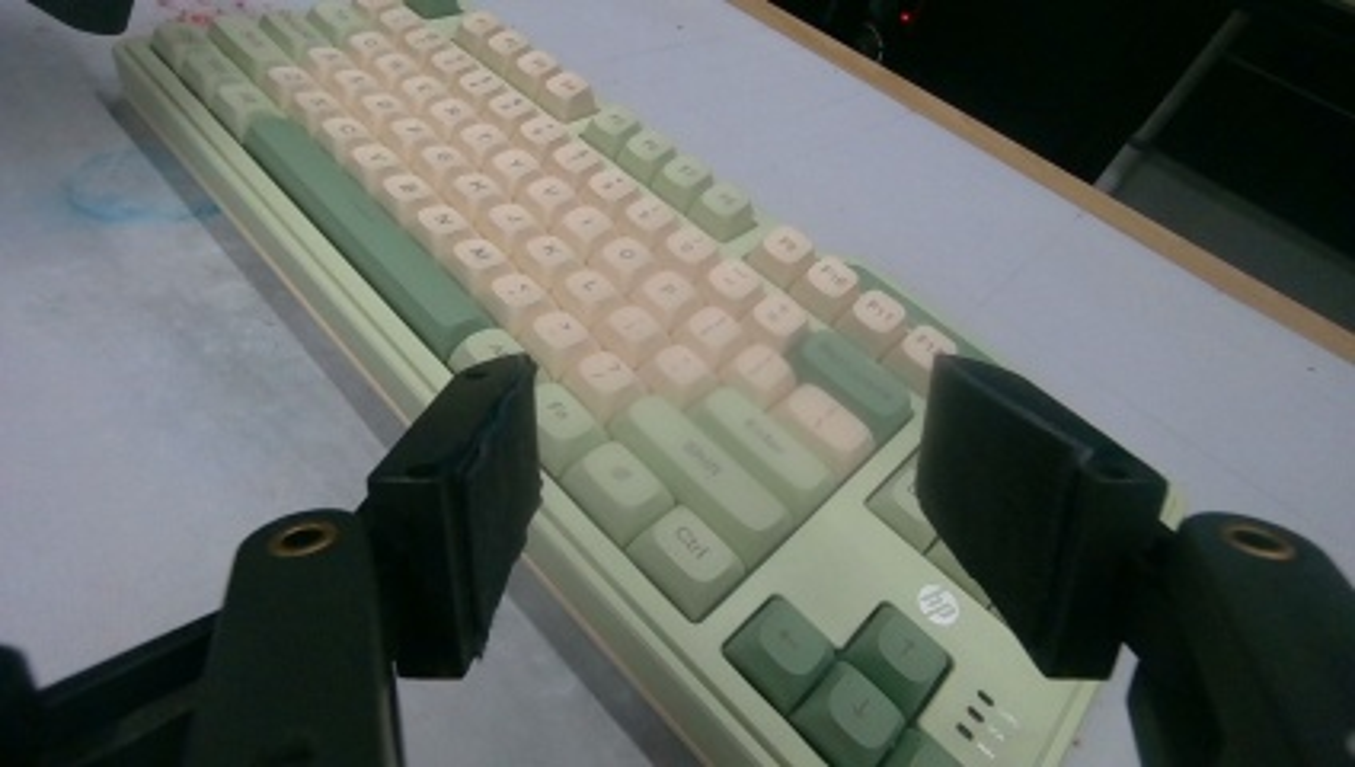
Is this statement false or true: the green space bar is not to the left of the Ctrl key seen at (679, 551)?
false
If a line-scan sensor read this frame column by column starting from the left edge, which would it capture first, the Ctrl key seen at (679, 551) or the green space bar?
the green space bar
